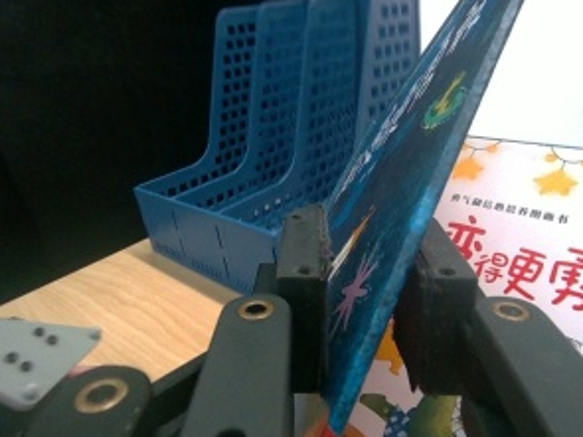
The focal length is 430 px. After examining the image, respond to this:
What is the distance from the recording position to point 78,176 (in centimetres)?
118.5

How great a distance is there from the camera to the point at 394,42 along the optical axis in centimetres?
43.8

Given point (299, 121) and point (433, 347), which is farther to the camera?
point (299, 121)

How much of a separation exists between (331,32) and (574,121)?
152.0 cm

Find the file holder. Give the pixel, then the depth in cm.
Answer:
(279,159), 58.2 cm

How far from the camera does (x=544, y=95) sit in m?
1.602

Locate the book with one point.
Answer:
(408, 149)

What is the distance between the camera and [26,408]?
0.610ft

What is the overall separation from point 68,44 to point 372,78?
0.993 metres

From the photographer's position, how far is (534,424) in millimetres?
49

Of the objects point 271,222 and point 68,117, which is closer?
point 271,222

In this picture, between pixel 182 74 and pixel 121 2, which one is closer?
pixel 121 2

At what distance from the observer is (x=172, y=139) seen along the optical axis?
1.368m

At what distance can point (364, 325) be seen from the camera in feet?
0.249

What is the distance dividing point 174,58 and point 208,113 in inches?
7.91

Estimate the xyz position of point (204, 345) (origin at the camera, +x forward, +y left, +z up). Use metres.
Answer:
(0.386, 0.076, -0.112)

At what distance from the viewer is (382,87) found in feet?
1.425

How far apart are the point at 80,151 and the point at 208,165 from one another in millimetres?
738

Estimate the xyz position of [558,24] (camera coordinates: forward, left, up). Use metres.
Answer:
(1.481, -0.968, 0.704)
